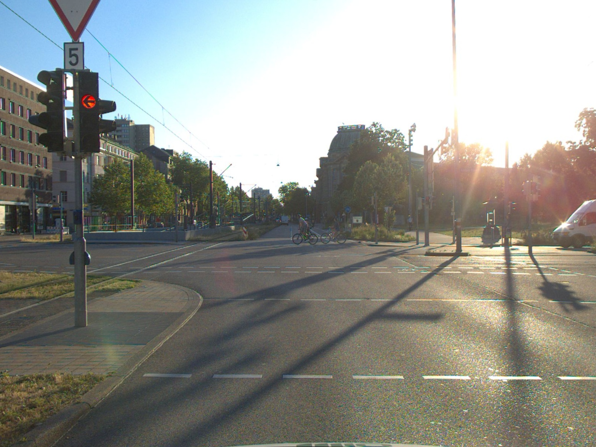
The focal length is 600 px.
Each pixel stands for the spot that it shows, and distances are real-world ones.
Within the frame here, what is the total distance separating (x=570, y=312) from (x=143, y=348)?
23.6 feet

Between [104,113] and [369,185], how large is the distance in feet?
201

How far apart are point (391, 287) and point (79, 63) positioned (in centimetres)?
820

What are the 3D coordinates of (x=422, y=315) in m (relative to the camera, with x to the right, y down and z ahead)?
(2.05, 1.44, 9.83)

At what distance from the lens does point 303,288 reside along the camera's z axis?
1373 cm

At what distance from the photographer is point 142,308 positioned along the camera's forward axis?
10.5 m

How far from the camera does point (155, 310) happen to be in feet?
33.8

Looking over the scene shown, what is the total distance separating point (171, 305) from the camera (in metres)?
10.9

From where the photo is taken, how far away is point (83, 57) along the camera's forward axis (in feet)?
28.2

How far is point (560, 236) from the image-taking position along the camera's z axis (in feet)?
114

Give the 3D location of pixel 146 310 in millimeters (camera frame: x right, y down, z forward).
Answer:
(-2566, 1407, 10253)

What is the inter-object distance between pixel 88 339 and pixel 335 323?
137 inches

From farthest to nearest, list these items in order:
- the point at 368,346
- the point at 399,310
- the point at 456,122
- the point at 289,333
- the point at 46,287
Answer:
the point at 456,122 > the point at 46,287 > the point at 399,310 > the point at 289,333 > the point at 368,346

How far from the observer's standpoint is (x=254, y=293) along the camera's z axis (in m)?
12.7

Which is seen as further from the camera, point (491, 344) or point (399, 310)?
point (399, 310)

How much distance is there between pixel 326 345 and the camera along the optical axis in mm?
7553

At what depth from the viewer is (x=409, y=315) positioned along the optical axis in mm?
9874

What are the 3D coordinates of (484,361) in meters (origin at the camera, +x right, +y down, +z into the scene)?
(2.07, 1.46, 6.65)

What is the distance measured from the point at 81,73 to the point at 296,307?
5.09 meters

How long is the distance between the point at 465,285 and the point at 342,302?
13.9 ft

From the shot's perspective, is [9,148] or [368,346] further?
[9,148]

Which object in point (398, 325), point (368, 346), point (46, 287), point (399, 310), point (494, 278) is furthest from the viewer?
point (494, 278)

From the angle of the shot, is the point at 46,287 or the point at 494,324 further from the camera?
the point at 46,287
